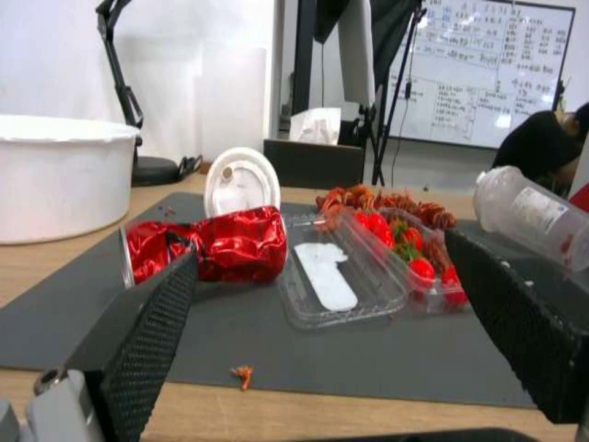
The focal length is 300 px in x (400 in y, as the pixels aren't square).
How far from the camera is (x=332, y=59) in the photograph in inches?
93.15

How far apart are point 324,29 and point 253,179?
105.2 cm

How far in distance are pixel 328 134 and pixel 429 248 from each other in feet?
1.285

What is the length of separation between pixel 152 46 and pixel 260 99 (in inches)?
11.19

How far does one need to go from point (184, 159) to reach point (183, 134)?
0.144 metres

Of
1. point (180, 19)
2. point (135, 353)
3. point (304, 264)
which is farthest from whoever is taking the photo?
point (180, 19)

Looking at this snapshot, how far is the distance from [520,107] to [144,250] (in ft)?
10.137

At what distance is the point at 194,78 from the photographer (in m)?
0.734

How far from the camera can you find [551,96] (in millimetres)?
2434

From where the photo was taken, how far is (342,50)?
1.473m

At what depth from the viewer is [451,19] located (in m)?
2.313

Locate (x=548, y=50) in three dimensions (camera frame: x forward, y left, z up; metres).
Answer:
(2.362, -2.046, 1.036)

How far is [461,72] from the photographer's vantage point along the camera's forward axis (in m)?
2.389

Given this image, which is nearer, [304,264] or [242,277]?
[242,277]

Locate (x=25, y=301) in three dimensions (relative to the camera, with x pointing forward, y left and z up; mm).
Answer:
(233, 211, -47)

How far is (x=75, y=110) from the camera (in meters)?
0.727

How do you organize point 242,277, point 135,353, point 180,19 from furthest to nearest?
point 180,19
point 242,277
point 135,353

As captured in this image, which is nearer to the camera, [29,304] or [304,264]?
[29,304]

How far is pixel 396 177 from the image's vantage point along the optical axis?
2.770 metres

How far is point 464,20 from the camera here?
2.315m

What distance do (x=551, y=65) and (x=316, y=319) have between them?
315.5 cm

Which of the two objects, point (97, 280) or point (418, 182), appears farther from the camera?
point (418, 182)

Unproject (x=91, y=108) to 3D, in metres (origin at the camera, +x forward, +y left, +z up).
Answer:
(0.729, 0.499, 0.211)
